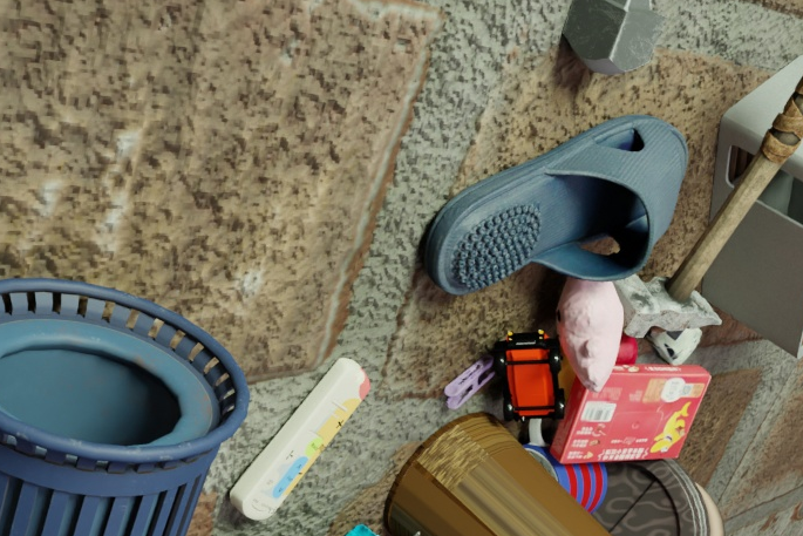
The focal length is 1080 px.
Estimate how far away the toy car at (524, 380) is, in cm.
85.4
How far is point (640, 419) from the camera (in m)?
0.918
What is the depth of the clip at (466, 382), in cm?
83.5
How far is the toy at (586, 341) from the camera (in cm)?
84.3
